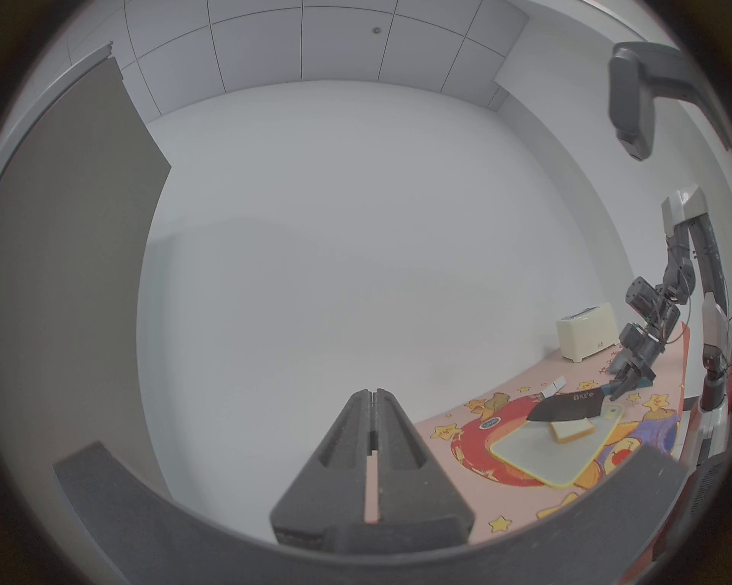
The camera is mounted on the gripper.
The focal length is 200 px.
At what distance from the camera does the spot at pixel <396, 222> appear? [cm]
It's 55.8 cm away.
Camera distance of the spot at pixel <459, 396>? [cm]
Depth: 52.8 cm.
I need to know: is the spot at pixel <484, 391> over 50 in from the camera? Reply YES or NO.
NO
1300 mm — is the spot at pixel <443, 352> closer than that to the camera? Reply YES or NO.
YES
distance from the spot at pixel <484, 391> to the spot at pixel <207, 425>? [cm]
approx 80.4 cm
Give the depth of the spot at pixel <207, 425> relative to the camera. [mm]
Somewhere near 347 mm.
